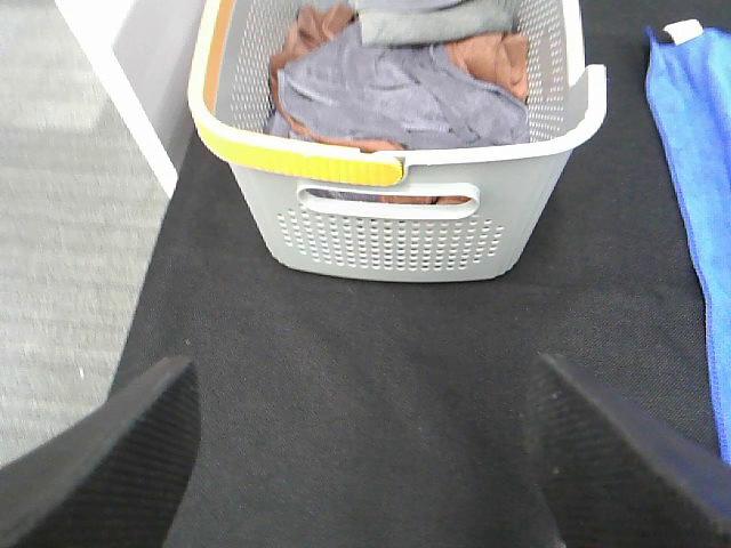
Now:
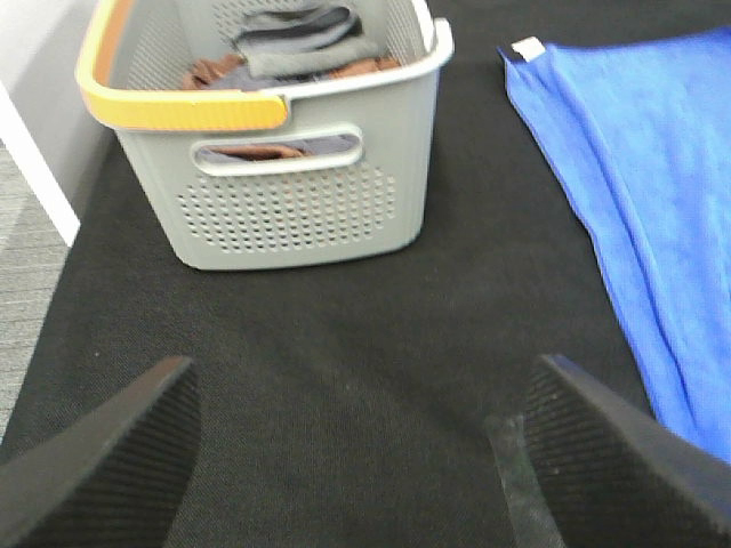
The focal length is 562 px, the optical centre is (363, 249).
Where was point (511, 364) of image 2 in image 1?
hidden
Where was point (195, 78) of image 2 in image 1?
[299, 31]
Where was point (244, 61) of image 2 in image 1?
[355, 18]
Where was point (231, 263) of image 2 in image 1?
[319, 269]
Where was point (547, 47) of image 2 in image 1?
[706, 31]
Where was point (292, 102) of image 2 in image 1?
[411, 166]
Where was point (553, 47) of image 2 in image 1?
[714, 33]
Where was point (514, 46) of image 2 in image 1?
[667, 27]
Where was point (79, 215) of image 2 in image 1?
[176, 167]
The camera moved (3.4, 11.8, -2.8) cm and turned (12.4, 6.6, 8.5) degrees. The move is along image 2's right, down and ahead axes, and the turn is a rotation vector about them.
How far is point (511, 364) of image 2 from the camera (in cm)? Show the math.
In image 1: hidden, so can't triangulate
Estimated depth ≈ 43.2 cm
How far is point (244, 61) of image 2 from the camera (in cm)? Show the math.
In image 1: (355, 18)
Lens distortion: small
Corrected for the turn = (355, 18) rotated by (-12.4, -6.6, -8.5) degrees = (269, 157)
Parallax in y = 157 - 61 = 96 px
Pixels from centre = 157 - 249 = -92 px
Depth = (focal length · move down - pixels from centre · move ahead) / parallax = (562 · 11.8 - (-92) · (-2.8)) / 96 = (6631.6 - 257.6) / 96 = 6374 / 96 = 66.4 cm
